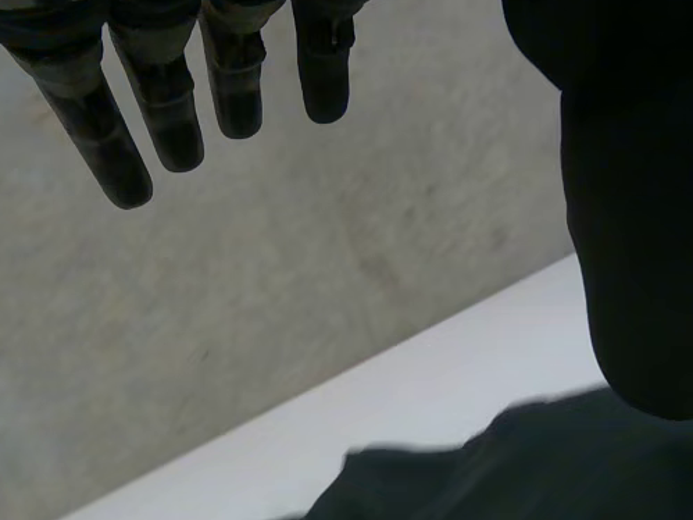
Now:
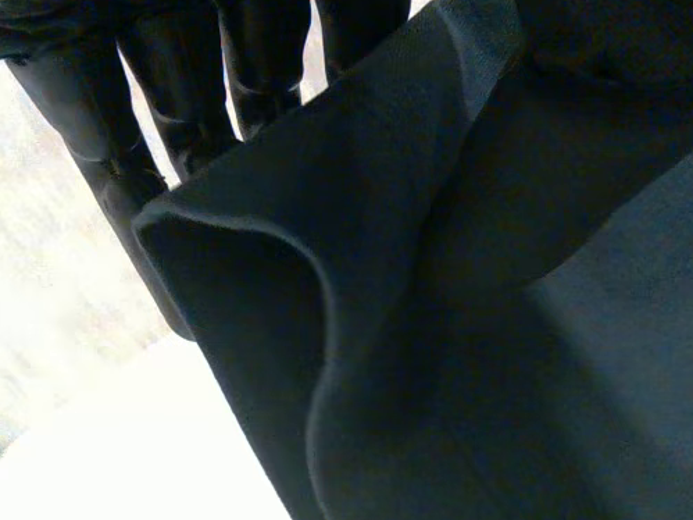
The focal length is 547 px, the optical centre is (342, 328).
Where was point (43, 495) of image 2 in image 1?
out of view
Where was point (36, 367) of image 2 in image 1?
[25, 478]
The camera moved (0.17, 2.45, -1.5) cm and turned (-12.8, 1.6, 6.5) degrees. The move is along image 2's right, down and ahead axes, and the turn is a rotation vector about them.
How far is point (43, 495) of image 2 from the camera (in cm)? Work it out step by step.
In image 1: out of view, so can't triangulate
Depth ≈ 53.6 cm
